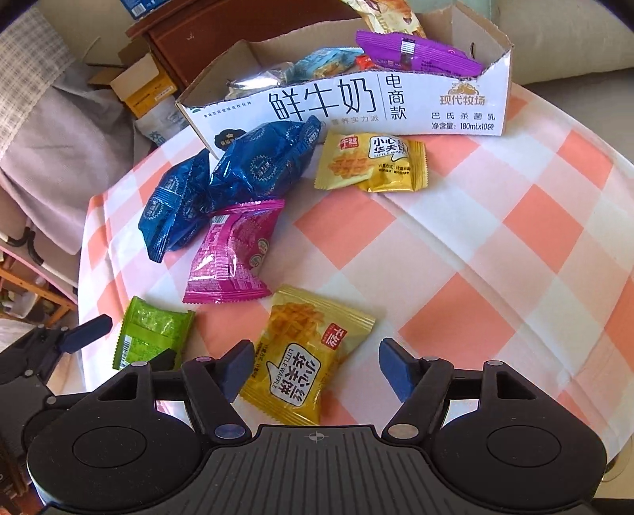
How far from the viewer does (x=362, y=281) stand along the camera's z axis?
0.632 feet

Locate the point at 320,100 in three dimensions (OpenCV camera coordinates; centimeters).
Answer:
(0.2, -13.6, 20.4)

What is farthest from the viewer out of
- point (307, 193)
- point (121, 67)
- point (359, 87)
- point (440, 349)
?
point (121, 67)

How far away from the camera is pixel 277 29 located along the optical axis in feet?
1.455

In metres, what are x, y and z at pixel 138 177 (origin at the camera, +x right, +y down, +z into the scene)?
(-0.247, -0.133, 0.338)

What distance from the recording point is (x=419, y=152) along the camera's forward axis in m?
0.213

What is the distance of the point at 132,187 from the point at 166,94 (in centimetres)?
41.3

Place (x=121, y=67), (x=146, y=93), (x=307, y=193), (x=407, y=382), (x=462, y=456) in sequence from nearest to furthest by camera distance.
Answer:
(x=462, y=456)
(x=407, y=382)
(x=307, y=193)
(x=146, y=93)
(x=121, y=67)

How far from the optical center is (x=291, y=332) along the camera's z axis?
0.171 meters

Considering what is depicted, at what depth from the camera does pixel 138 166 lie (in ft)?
1.163

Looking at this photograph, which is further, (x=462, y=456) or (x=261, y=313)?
(x=261, y=313)

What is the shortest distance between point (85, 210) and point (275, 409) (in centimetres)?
68.6

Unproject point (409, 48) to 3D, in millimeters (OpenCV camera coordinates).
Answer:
(66, -164, 162)

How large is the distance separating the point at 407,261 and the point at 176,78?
579 mm

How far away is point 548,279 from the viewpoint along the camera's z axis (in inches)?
6.16

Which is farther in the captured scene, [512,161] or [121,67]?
[121,67]

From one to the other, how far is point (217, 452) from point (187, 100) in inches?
11.27

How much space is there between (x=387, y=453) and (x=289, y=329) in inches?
4.96

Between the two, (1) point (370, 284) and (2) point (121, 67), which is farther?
(2) point (121, 67)

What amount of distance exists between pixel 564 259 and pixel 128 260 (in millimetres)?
393

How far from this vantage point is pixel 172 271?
243 millimetres

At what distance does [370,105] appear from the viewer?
0.202 metres

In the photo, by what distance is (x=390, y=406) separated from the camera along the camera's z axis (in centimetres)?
16.0
